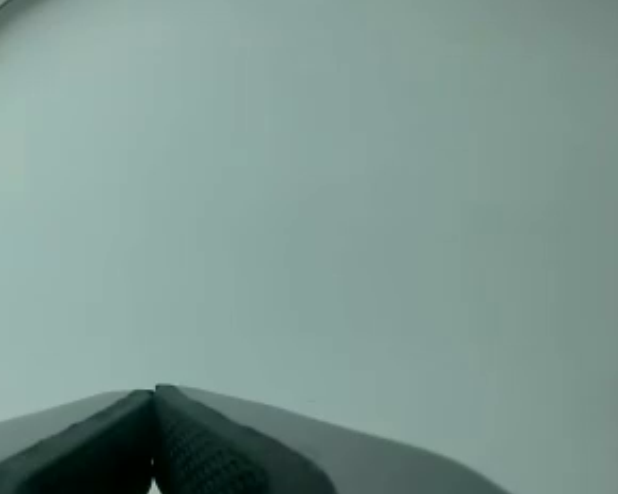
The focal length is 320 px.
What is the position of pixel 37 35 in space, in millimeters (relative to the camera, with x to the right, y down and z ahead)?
(-916, -821, 754)

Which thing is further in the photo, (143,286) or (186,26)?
(186,26)

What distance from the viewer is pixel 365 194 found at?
60.2 cm

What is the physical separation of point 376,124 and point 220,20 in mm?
480

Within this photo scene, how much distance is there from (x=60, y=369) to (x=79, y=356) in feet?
0.210

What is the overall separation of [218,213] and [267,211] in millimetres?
93

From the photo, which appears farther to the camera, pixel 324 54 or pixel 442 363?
pixel 324 54

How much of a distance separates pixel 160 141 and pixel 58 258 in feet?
1.209

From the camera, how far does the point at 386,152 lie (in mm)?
618

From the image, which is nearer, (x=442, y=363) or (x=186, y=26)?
(x=442, y=363)

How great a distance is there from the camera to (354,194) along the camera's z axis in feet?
1.975

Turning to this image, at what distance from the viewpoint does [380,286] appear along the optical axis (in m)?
0.568

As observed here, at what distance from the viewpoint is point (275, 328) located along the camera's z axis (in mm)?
552

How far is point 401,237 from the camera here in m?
0.585

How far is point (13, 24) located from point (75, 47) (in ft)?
1.909

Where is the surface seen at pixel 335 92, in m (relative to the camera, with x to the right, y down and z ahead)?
(0.069, -0.305, 0.649)

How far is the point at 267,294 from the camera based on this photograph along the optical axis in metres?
0.564

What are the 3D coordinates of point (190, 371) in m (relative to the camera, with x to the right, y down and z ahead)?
(-0.194, 0.227, 0.533)

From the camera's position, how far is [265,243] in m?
0.583

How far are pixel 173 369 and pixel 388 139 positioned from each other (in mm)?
577

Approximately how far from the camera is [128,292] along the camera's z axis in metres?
0.562
